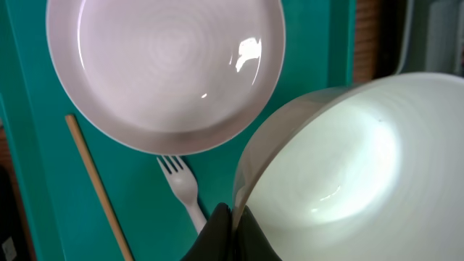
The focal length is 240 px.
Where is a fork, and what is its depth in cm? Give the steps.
Pixel: (177, 173)
Opposite edges: (176, 196), (197, 186)
Apparent size = √((197 − 176)² + (196 − 186)²) = 23 px
True size ≈ 2.3 cm
Distance = focal length × true size / apparent size = 240 × 2.3 / 23 = 24.0 cm
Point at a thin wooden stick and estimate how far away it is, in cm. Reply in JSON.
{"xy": [69, 117], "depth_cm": 21.2}
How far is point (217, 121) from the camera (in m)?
0.22
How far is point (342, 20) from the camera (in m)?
0.20
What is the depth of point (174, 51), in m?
0.20
